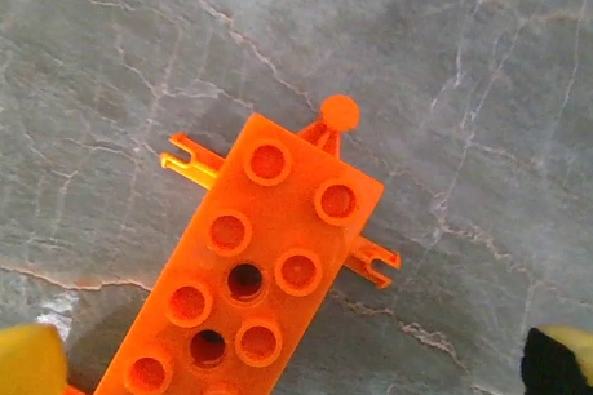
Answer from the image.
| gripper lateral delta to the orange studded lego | Left: 0.3 cm |
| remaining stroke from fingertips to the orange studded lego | 1.8 cm |
